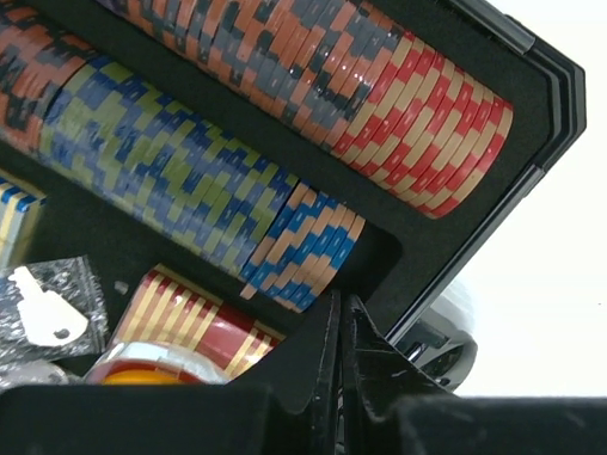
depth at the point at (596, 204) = 0.182 m
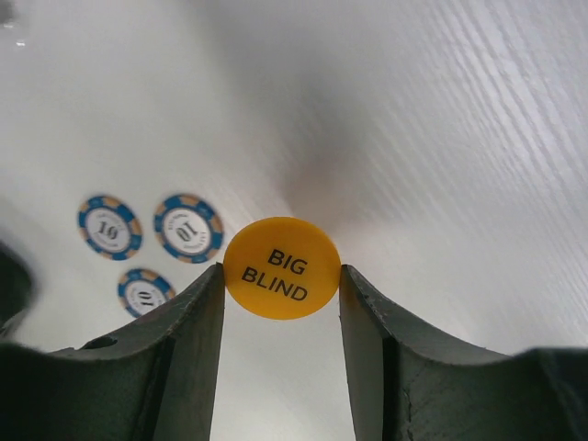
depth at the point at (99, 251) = 0.216 m
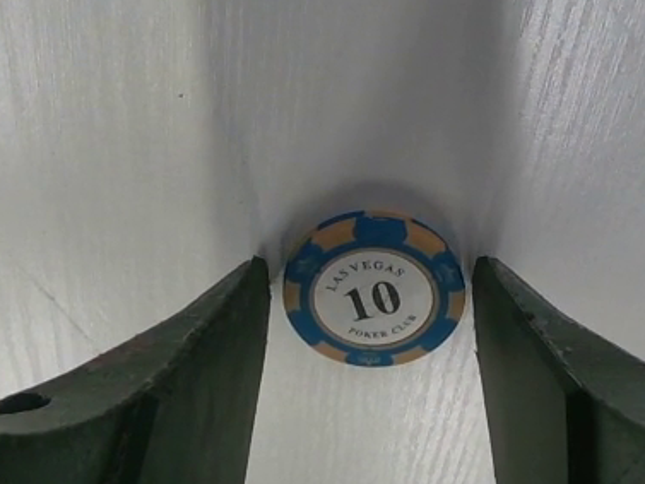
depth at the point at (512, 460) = 0.106 m
